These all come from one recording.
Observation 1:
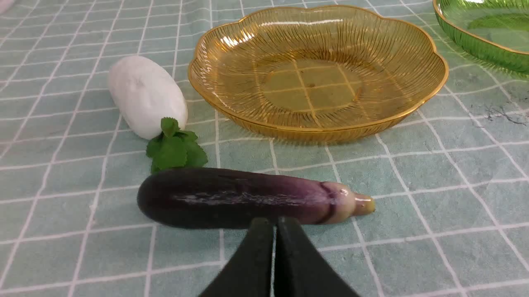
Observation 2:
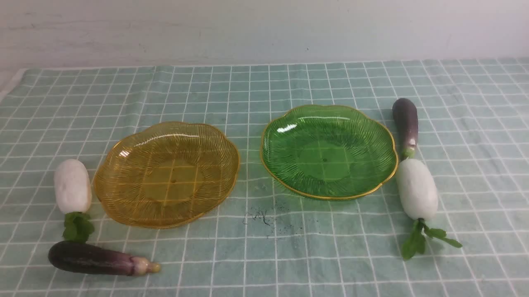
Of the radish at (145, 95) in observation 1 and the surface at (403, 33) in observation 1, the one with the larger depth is the surface at (403, 33) in observation 1.
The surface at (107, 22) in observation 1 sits 21.8 inches from the camera.
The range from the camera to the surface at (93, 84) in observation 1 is 16.7 inches.
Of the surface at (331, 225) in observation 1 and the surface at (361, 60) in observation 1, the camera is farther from the surface at (361, 60) in observation 1.
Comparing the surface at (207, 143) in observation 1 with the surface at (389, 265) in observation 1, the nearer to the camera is the surface at (389, 265) in observation 1.
